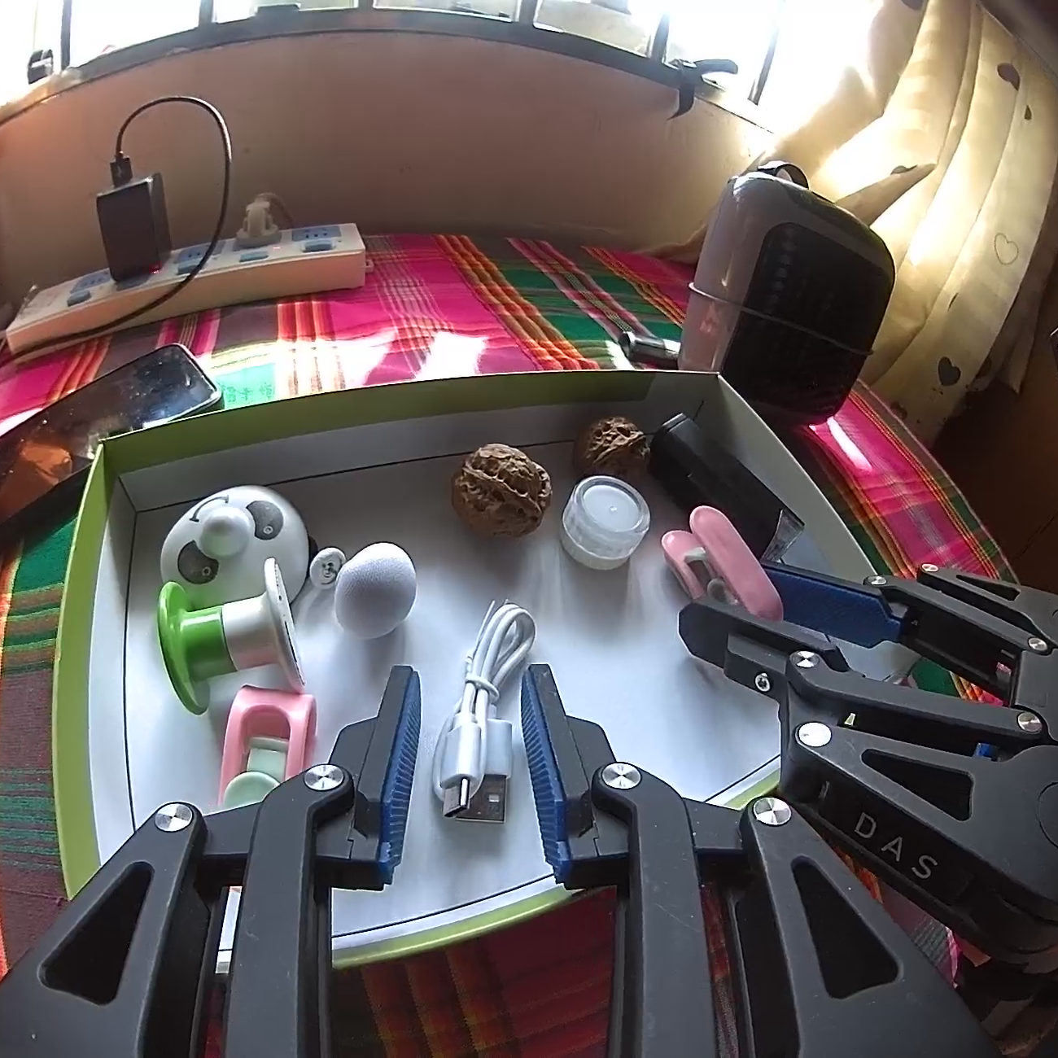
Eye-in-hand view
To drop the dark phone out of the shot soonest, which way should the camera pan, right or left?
Right.
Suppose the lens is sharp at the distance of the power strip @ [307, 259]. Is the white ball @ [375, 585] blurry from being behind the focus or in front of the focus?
In front of the focus.
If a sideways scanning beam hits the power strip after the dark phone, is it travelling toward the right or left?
Right.
